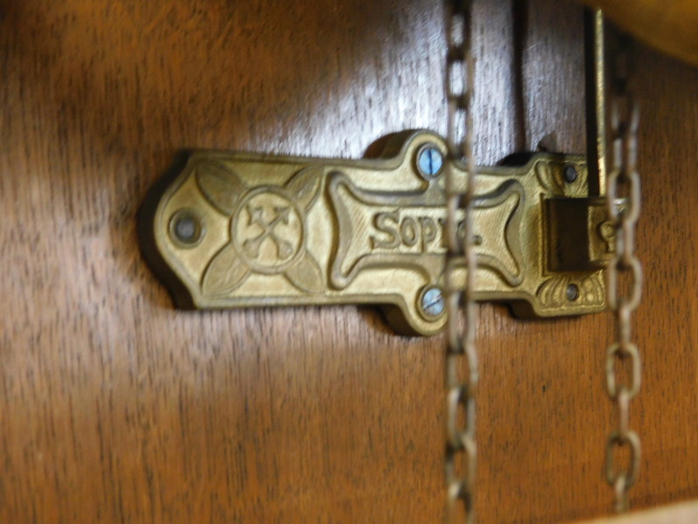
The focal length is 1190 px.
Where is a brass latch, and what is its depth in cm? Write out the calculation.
Pixel: (372, 232)
Edge pixels: (139, 229), (610, 239)
Span in the image = √((610 - 139)² + (239 - 229)²) = 471 px
Actual span ≈ 9.0 cm
Distance from the camera = focal length × actual span / span in the image = 1190 × 9.0 / 471 = 22.7 cm
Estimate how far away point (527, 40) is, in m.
0.253
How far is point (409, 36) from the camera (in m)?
0.238
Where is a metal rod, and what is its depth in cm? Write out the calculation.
Pixel: (595, 101)
Edge pixels: (593, 9), (597, 196)
Span in the image = √((597 - 593)² + (196 - 9)²) = 187 px
Actual span ≈ 3.9 cm
Distance from the camera = focal length × actual span / span in the image = 1190 × 3.9 / 187 = 24.8 cm
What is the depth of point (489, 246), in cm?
24.3
